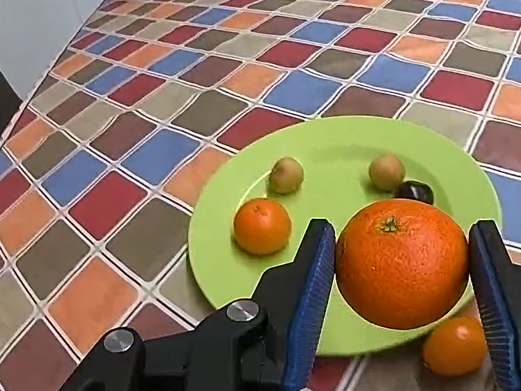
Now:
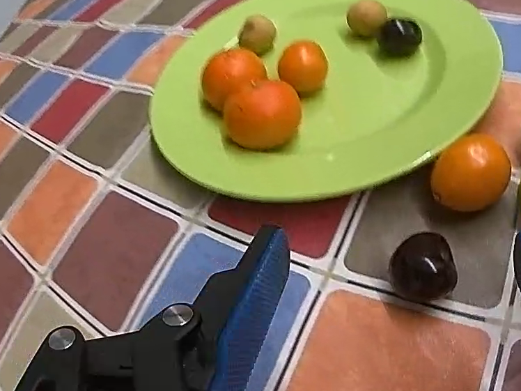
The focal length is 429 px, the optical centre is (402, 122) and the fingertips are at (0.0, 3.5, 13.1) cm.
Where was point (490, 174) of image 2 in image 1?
[473, 347]
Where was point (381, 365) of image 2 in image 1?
out of view
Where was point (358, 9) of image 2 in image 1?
[379, 165]
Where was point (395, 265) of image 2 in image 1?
out of view
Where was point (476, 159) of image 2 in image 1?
[460, 338]
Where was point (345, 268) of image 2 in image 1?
out of view
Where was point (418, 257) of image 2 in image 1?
out of view
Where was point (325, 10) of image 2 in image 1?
[350, 150]
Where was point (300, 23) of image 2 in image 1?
[326, 162]
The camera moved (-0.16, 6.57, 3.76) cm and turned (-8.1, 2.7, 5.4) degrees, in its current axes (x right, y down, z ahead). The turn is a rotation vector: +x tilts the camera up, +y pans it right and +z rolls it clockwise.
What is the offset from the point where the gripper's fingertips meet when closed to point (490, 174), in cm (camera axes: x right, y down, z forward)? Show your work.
Same point in image 1: (473, 347)
Lens distortion: too large to triangulate
Depth by eye: about 17.9 cm
Right of the camera = (x - centre x) * depth / focal length = (490 - 402) * 17.9 / 429 = 3.7 cm
Down from the camera = (y - centre y) * depth / focal length = (174 - 122) * 17.9 / 429 = 2.2 cm
From the fingertips = (right, down, depth) - fingertips = (3.7, 2.2, 17.9) - (0.0, 3.5, 13.1) = (3.7, -1.3, 4.8) cm
Would the fingertips close on that exact spot? no
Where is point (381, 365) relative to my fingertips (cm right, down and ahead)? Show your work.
Same point in image 1: out of view, so can't triangulate
Depth by eye: about 14.3 cm
Right of the camera: about -0.8 cm
Down from the camera: about 9.1 cm
From the fingertips = (right, down, depth) - fingertips = (-0.8, 9.1, 14.3) - (0.0, 3.5, 13.1) = (-0.8, 5.6, 1.2) cm
Would the fingertips close on that exact spot? no
